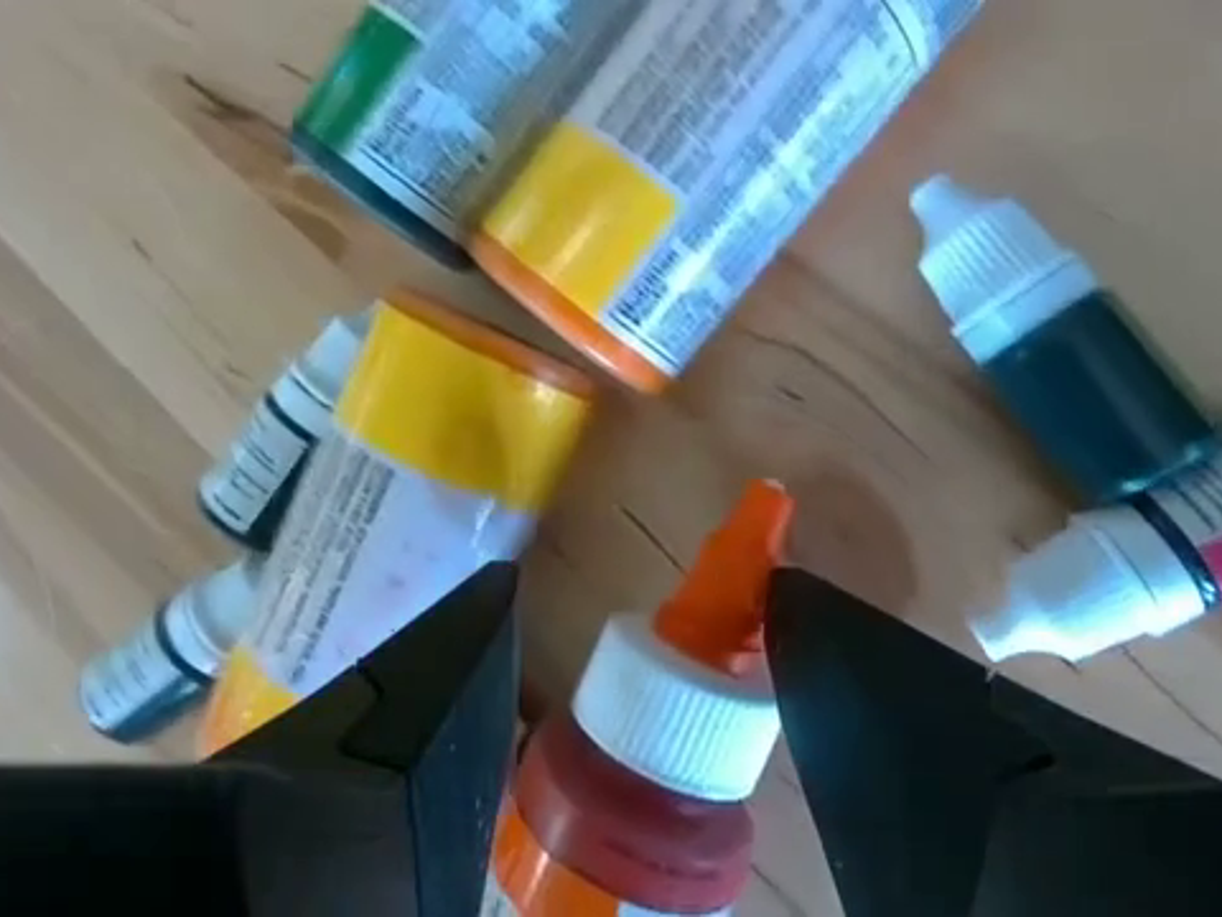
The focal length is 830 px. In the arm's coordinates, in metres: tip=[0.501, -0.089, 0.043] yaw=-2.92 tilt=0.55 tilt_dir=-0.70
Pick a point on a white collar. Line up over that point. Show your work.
White collar: pixel (660, 727)
Spot straight below the gripper: (659, 608)
Gap right in the picture ~ 0.003 m
Gap up in the picture ~ -0.014 m
Picture right, in the arm's axes = (cos(yaw), sin(yaw)) = (cos(-2.92), sin(-2.92)) = (-0.976, -0.220)
Picture up, in the arm's axes = (-sin(yaw), cos(yaw)) = (0.220, -0.976)
Move = gap right * picture right + gap up * picture up = 0.003 * (-0.976, -0.220) + (-0.014) * (0.220, -0.976) = (-0.006, 0.013) m
New position = tip + move = (0.501, -0.089) + (-0.006, 0.013) = (0.495, -0.076) m
Length of the move = sqrt((-0.006)**2 + 0.013**2) = 0.014 m
Lined up before the move (within 0.02 m)? 0.014 < 0.02, so yes
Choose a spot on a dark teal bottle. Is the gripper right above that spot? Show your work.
Dark teal bottle: pixel (1062, 360)
Spot straight below the gripper: (659, 608)
Gap right in the picture ~ 0.051 m
Gap up in the picture ~ 0.032 m
Picture right, in the arm's axes = (cos(yaw), sin(yaw)) = (cos(-2.92), sin(-2.92)) = (-0.976, -0.220)
Picture up, in the arm's axes = (-sin(yaw), cos(yaw)) = (0.220, -0.976)
Move = gap right * picture right + gap up * picture up = 0.051 * (-0.976, -0.220) + 0.032 * (0.220, -0.976) = (-0.043, -0.042) m
New position = tip + move = (0.501, -0.089) + (-0.043, -0.042) = (0.458, -0.131) m
Length of the move = sqrt((-0.043)**2 + (-0.042)**2) = 0.060 m
Lined up (within 0.02 m)? 0.060 >= 0.02, so no
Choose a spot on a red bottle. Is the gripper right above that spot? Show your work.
Red bottle: pixel (630, 790)
Spot straight below the gripper: (659, 608)
Gap right in the picture ~ -0.001 m
Gap up in the picture ~ -0.021 m
Picture right, in the arm's axes = (cos(yaw), sin(yaw)) = (cos(-2.92), sin(-2.92)) = (-0.976, -0.220)
Picture up, in the arm's axes = (-sin(yaw), cos(yaw)) = (0.220, -0.976)
Move = gap right * picture right + gap up * picture up = -0.001 * (-0.976, -0.220) + (-0.021) * (0.220, -0.976) = (-0.004, 0.021) m
New position = tip + move = (0.501, -0.089) + (-0.004, 0.021) = (0.497, -0.068) m
Length of the move = sqrt((-0.004)**2 + 0.021**2) = 0.021 m
Lined up (within 0.02 m)? 0.021 >= 0.02, so no
